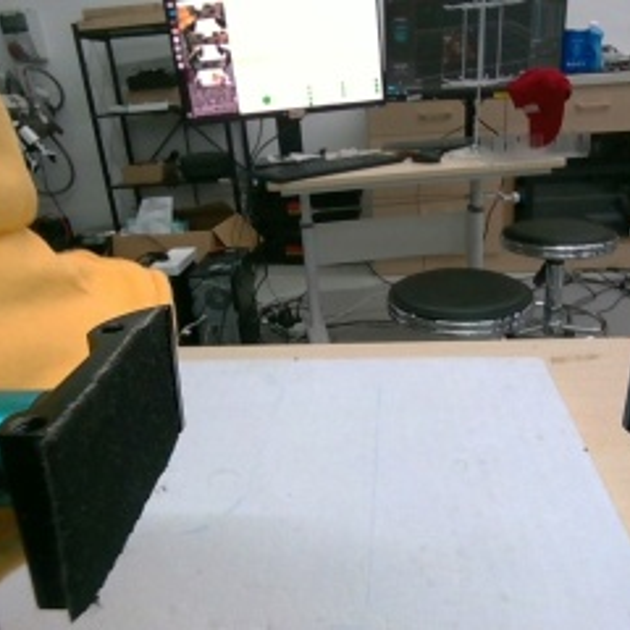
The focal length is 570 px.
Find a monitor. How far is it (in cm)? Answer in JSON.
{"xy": [276, 59], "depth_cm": 168.4}
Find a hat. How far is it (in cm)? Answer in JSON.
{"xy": [539, 90], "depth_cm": 147.7}
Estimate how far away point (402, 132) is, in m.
2.525
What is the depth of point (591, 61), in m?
2.420
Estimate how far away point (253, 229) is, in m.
2.900
